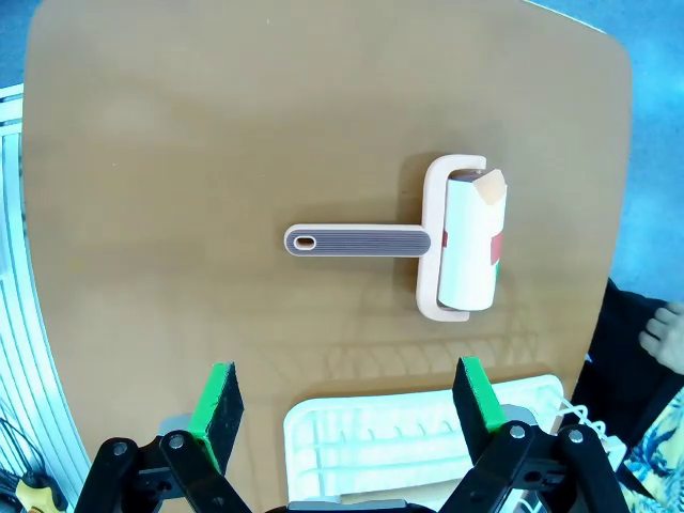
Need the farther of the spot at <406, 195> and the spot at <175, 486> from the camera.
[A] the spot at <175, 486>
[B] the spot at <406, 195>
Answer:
B
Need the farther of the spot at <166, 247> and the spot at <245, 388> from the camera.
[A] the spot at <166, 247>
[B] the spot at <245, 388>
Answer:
B
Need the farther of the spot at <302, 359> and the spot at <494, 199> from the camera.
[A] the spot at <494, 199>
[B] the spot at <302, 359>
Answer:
B
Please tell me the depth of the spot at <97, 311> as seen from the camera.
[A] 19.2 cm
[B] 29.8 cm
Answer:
B
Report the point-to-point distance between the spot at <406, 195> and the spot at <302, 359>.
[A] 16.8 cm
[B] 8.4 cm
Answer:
A
